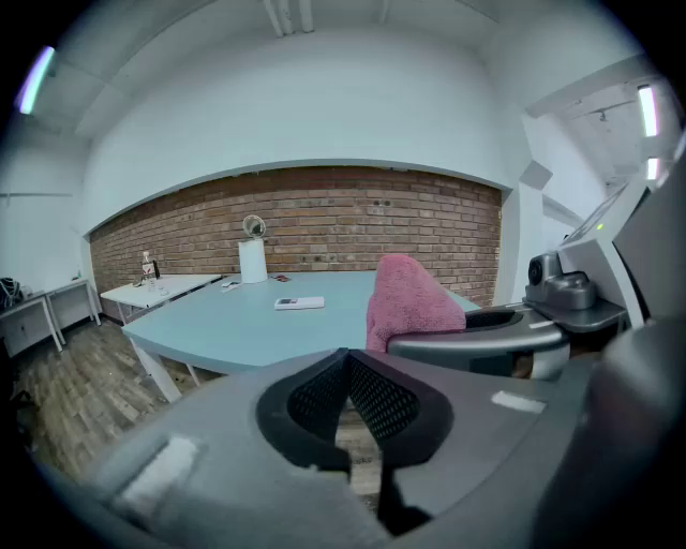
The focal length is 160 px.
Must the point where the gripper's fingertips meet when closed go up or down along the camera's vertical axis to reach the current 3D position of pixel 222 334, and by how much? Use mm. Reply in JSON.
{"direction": "down", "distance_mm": 106}

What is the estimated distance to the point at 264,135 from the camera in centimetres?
71.8

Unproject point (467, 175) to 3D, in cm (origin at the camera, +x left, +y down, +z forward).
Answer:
(-79.7, -62.4, 83.9)

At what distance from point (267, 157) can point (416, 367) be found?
1.072 metres

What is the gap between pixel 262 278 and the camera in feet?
2.577

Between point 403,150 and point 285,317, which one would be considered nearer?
point 285,317

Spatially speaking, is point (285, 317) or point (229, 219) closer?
point (285, 317)

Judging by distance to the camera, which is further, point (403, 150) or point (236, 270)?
point (236, 270)

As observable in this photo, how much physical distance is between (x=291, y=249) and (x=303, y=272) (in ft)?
0.556

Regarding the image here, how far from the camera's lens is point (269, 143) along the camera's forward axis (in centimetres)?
73.1

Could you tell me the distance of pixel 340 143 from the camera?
761mm

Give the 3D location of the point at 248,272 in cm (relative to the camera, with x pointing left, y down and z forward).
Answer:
(49.9, 1.8, 74.1)

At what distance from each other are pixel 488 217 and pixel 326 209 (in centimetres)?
124.5

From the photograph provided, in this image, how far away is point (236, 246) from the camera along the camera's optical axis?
948mm

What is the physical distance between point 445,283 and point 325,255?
2.892ft

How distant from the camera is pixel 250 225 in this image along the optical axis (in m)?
0.790

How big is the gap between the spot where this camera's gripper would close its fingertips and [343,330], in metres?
0.275

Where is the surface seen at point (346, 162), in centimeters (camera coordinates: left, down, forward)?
(0.4, -61.1, 82.8)

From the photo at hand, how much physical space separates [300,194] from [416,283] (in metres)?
0.992

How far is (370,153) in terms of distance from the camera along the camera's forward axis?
2.564ft

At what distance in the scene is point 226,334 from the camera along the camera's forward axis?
328 millimetres

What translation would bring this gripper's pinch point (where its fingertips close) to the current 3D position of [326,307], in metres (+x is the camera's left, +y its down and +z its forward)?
(0.074, 0.065, 0.387)

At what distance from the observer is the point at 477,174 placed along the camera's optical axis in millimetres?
826

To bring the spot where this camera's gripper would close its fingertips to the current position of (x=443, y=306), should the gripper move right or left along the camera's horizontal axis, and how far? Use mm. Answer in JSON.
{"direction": "right", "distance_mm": 58}

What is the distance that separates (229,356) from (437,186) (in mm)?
1326
